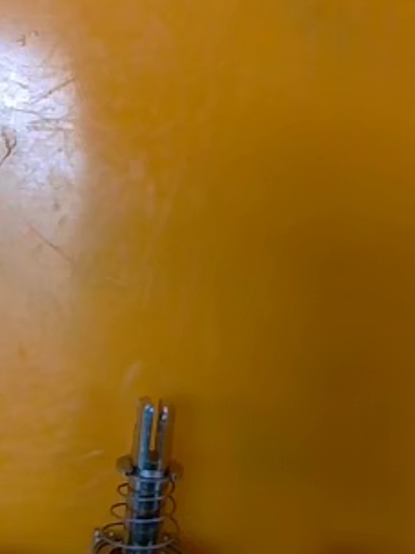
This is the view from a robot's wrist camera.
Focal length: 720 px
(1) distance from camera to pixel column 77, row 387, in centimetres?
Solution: ~11.2 centimeters.
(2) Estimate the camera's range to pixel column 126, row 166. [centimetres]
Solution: ~11.0 centimeters.
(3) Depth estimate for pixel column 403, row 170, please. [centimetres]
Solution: ~11.6 centimeters.
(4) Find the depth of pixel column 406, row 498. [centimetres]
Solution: ~12.0 centimeters.
